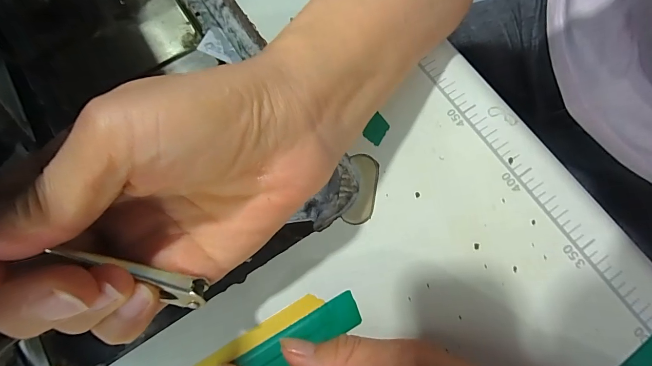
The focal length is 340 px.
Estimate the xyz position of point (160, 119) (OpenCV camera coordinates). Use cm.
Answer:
(-4.9, -1.9, 10.2)

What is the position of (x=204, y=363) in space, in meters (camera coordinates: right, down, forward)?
(-0.059, 0.087, 0.165)

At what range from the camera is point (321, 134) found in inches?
5.20

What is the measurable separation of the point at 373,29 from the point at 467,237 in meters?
0.118

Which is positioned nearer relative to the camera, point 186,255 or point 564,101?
point 186,255

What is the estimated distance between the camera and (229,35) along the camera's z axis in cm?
27.2

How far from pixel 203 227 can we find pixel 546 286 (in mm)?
175

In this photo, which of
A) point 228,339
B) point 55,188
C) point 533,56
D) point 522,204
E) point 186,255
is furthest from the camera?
point 533,56

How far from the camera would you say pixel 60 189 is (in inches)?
3.86

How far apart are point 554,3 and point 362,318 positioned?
0.445 m

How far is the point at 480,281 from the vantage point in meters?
0.179

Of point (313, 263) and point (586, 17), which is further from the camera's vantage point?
point (586, 17)

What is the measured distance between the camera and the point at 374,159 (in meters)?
0.199

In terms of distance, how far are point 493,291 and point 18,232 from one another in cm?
19.7

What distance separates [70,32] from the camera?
30.9 cm

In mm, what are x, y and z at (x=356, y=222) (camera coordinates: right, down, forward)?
(17, 22, 187)

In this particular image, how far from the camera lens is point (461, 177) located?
0.645ft

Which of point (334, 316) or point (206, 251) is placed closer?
point (206, 251)

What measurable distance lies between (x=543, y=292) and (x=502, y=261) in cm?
2.5

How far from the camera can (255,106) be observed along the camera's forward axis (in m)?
0.113

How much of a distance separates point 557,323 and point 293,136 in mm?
166

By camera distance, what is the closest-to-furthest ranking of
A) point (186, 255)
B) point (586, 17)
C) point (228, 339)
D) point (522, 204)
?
point (186, 255) < point (228, 339) < point (522, 204) < point (586, 17)

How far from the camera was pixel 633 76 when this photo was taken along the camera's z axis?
324mm
